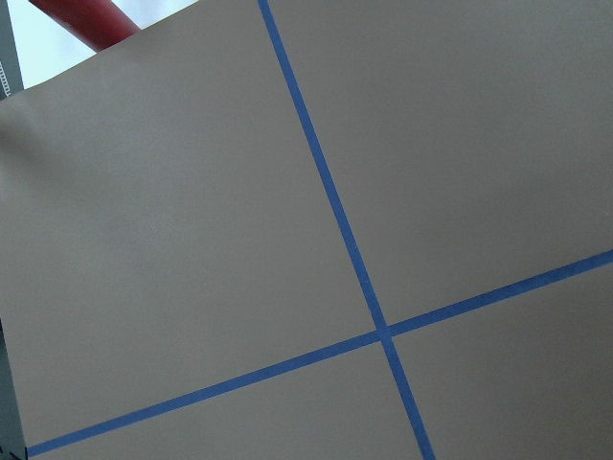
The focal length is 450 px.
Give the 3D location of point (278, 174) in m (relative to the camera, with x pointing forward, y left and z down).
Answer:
(0.442, 0.029, -0.057)

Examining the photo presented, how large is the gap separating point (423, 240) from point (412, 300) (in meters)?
0.055

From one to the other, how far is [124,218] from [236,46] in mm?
218

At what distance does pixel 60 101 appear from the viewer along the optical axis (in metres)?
0.519

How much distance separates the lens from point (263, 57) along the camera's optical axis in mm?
464

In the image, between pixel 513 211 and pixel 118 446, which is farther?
pixel 118 446

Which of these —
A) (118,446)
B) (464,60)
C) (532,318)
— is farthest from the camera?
(118,446)

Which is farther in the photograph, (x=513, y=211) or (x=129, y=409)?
(x=129, y=409)

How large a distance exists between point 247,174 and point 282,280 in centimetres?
11.3

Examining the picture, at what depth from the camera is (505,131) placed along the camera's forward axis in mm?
396

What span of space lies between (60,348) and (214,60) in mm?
348

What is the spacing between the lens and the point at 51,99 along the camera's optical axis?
523 mm

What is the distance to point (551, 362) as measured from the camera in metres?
0.363

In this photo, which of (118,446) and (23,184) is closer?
(118,446)

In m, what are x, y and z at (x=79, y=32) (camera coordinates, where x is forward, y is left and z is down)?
(0.535, 0.275, -0.242)

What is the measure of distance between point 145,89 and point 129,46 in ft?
0.195

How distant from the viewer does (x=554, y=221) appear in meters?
0.376

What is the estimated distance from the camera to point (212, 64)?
477 millimetres

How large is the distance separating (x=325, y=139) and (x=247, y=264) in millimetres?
144

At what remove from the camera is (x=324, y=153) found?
1.423ft

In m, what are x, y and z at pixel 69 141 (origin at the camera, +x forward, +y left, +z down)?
(0.509, 0.272, -0.104)

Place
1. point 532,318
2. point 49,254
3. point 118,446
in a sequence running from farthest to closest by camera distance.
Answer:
point 49,254
point 118,446
point 532,318

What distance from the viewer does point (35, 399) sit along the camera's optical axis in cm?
47.2
